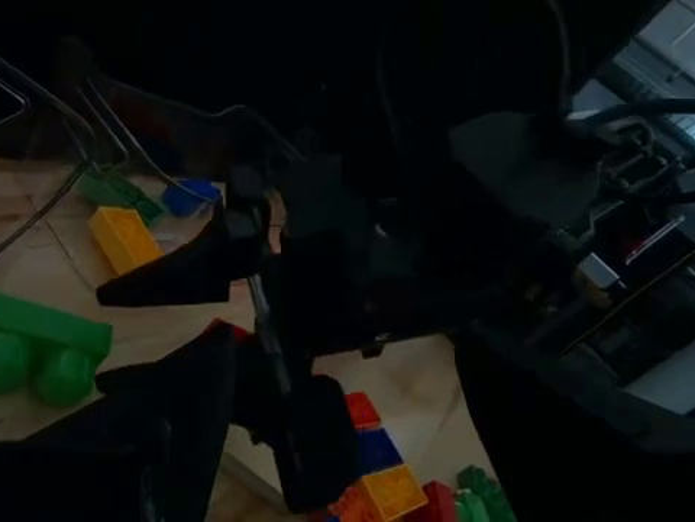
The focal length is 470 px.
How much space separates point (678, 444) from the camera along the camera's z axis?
58 millimetres

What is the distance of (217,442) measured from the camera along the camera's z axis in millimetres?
88

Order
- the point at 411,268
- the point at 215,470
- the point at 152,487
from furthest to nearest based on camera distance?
the point at 411,268 → the point at 215,470 → the point at 152,487

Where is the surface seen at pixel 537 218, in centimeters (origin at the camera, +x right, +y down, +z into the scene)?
(7.7, -1.7, 19.7)

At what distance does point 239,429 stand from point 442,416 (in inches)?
12.89

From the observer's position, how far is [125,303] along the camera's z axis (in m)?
0.246

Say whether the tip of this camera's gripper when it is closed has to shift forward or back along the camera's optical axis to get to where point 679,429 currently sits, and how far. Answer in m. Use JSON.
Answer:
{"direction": "back", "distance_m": 0.047}

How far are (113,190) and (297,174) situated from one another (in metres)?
0.259

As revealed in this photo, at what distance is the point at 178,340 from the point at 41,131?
193mm

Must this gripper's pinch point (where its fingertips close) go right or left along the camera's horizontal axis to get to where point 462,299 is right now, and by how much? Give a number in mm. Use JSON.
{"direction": "right", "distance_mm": 59}

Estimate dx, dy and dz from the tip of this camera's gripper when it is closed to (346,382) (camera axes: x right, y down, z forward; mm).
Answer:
(-2, 100, 358)

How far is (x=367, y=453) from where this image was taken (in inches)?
14.05

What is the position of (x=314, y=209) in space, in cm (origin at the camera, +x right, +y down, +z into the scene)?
(-1.4, -2.2, 19.9)

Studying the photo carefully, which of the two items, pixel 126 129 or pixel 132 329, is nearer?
pixel 132 329

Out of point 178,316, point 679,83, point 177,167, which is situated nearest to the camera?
point 178,316

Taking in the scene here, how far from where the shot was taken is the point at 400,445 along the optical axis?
0.450 m

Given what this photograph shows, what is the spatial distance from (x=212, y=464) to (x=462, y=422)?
54.9 centimetres

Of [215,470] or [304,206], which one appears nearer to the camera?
[215,470]

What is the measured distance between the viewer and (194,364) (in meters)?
0.079

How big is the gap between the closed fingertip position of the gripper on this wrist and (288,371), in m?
0.102

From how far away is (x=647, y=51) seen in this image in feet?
11.037

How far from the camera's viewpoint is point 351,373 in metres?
0.487

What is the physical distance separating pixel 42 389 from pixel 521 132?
10.61 inches

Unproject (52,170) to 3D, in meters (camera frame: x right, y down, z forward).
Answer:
(-0.243, -0.075, 0.365)

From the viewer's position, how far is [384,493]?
0.338 metres

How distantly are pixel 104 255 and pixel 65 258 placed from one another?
0.104 ft

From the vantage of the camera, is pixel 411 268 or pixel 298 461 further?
pixel 411 268
